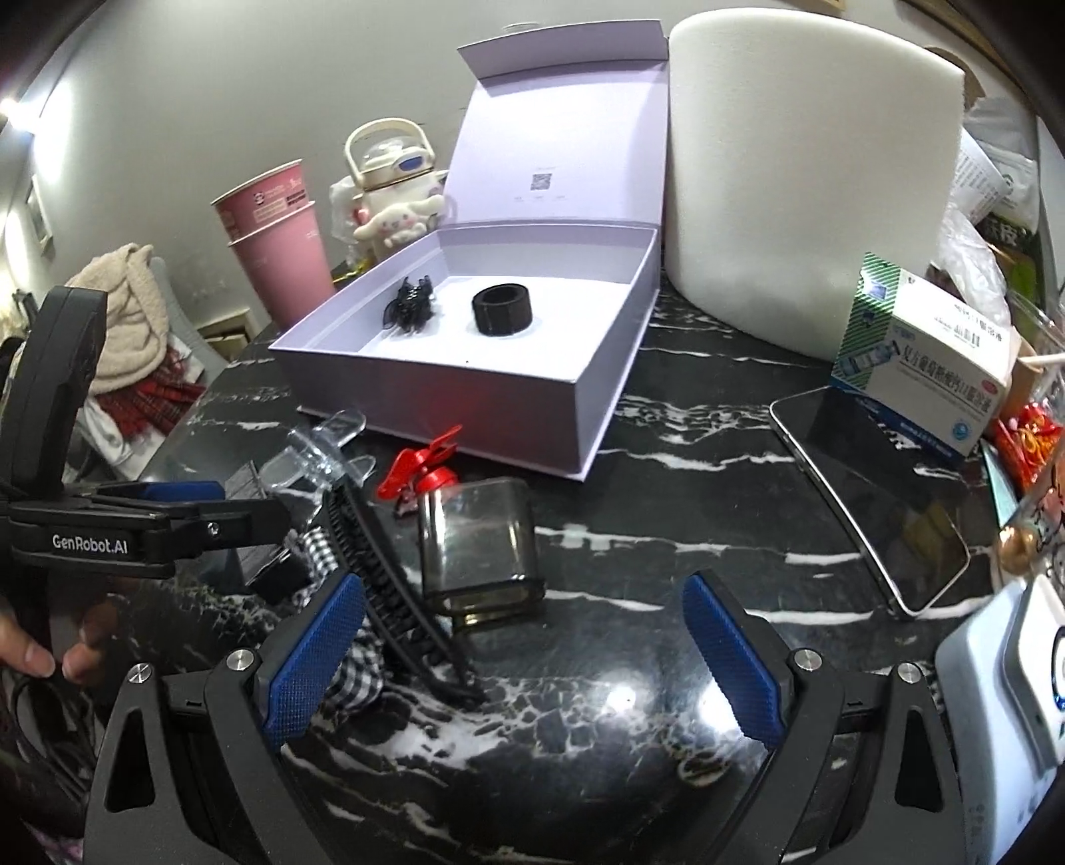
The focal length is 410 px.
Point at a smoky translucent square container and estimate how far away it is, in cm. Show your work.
Location: (474, 529)
Edges: (421, 561), (535, 543)
Size in pixels = √((535 − 421)² + (561 − 543)²) = 115 px
Real size ≈ 4.2 cm
Distance from the camera = focal length × real size / size in pixels = 410 × 4.2 / 115 = 15.0 cm
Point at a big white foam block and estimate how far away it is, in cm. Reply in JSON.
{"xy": [819, 187], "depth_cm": 16.1}
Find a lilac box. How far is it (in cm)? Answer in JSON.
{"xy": [556, 175], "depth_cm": 31.0}
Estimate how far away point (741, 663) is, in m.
0.072
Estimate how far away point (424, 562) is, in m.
0.142
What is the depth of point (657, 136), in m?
0.269
